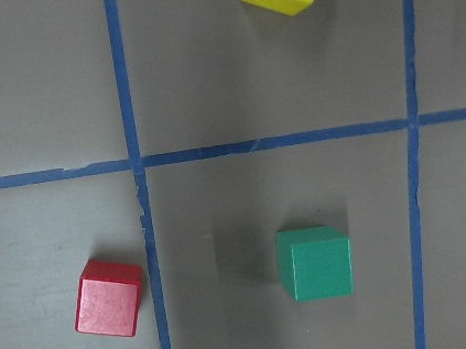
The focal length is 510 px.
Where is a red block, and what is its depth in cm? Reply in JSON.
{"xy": [110, 285], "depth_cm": 40.9}
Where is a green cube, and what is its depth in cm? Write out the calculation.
Position in the image: (313, 254)
Edges: (280, 267), (351, 259)
Apparent size = √((351 - 280)² + (267 - 259)²) = 71 px
Actual size ≈ 5.9 cm
Depth = focal length · actual size / apparent size = 510 · 5.9 / 71 = 42.4 cm
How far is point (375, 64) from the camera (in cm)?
42.9
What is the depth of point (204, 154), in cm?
43.9
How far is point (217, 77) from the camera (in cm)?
42.6
